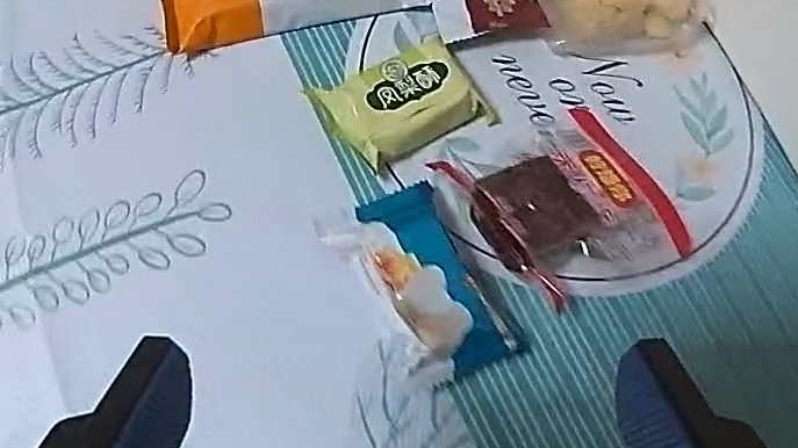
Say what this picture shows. Several wrapped snacks lie on a white and teal surface printed with leaves, with two dark gripper tips at the bottom edge.
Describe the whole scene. A gripper's two dark tips reach in from the bottom over a surface with a leafy white part and a striped teal part. Individually wrapped snacks are spread across it, including a light green packet, a blue and white one, and a clear one with red edges and something brown inside. More packaging is partly visible along the top edge.
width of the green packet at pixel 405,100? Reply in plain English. A gripper closing on the green packet at pixel 405,100 needs an opening of about 42 mm.
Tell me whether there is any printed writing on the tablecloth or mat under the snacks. Yes, there is printed writing on the surface under the snacks.
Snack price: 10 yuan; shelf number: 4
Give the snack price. 10 yuan
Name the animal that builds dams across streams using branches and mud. The beaver builds dams across streams with branches and mud.
